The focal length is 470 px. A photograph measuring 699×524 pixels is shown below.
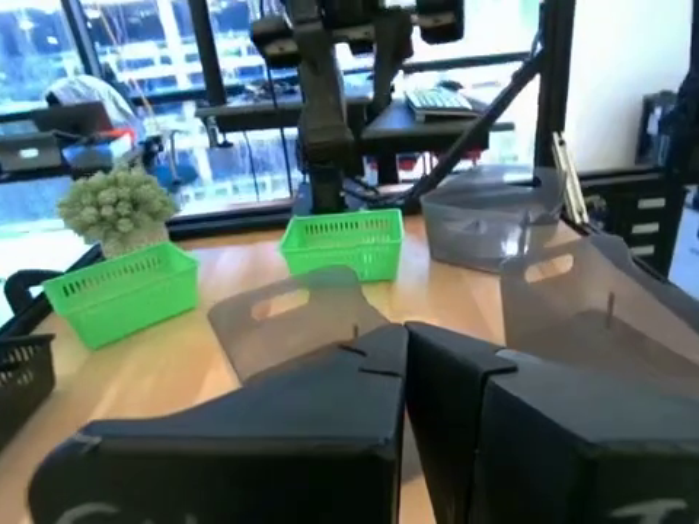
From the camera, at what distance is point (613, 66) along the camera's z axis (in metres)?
2.991

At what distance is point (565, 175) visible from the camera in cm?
67.9

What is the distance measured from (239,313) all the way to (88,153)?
6.365 ft

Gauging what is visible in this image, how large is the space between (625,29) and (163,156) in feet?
9.992

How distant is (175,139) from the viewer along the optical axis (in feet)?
10.394

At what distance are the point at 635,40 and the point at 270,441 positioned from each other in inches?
145.09

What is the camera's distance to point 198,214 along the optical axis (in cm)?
89.6

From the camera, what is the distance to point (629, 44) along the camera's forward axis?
2932mm

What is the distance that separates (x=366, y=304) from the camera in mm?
463

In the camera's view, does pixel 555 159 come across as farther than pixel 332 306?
Yes

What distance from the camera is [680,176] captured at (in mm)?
773

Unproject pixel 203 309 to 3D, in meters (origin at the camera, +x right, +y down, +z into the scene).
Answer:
(-0.181, 0.059, 0.587)

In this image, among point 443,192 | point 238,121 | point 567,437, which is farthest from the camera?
point 238,121

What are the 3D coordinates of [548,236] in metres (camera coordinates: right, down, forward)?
(0.276, -0.035, 0.648)

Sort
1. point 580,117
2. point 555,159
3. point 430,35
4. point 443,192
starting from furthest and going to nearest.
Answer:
point 580,117 → point 555,159 → point 443,192 → point 430,35

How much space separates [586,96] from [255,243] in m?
3.055

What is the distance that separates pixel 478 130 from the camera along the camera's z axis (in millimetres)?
771

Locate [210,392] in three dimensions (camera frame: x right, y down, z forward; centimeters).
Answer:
(-12.7, 11.9, 43.0)

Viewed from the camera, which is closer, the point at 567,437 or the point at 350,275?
the point at 567,437

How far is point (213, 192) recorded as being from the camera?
10.797 ft

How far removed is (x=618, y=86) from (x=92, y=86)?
127.81 inches

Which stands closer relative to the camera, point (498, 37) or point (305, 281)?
point (305, 281)

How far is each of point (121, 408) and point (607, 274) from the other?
1.566ft
